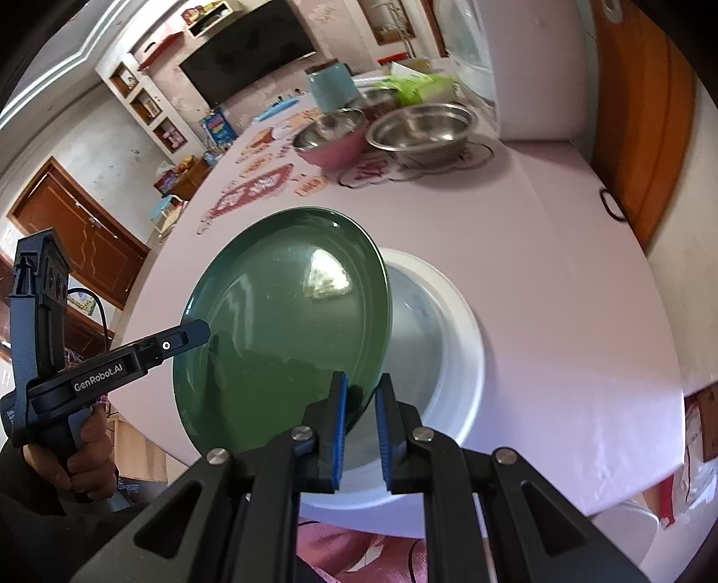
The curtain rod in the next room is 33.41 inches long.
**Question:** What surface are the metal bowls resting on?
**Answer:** A pale pink covered table

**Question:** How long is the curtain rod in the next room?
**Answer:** 33.41 inches

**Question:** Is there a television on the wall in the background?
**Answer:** Yes, there is.

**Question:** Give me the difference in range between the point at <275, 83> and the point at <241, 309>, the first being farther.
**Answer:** 143.2cm

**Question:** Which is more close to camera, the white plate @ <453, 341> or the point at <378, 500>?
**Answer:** the point at <378, 500>

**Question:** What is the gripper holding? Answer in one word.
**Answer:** Plate

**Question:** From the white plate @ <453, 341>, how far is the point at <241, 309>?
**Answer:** 15.2cm

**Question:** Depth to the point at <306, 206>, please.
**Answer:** 36.4cm

